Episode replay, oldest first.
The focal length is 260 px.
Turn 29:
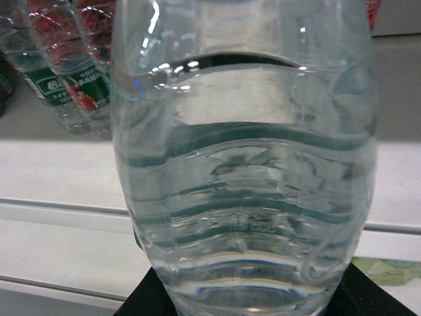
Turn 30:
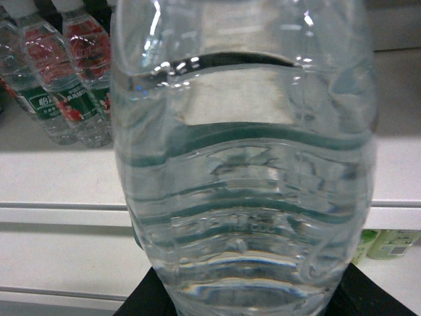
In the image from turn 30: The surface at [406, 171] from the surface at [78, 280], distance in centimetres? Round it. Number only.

64

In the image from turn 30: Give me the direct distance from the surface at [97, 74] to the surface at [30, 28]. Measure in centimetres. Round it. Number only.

9

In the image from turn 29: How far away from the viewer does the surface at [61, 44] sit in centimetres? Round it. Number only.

29

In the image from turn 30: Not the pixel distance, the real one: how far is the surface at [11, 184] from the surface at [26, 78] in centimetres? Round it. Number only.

18

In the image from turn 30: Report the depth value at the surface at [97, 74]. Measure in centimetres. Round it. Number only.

34

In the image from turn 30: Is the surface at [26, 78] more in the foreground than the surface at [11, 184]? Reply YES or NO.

YES.

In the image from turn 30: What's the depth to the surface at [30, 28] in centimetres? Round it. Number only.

33

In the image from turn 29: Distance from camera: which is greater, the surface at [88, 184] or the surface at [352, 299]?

surface at [88, 184]

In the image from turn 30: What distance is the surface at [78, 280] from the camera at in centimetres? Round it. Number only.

57

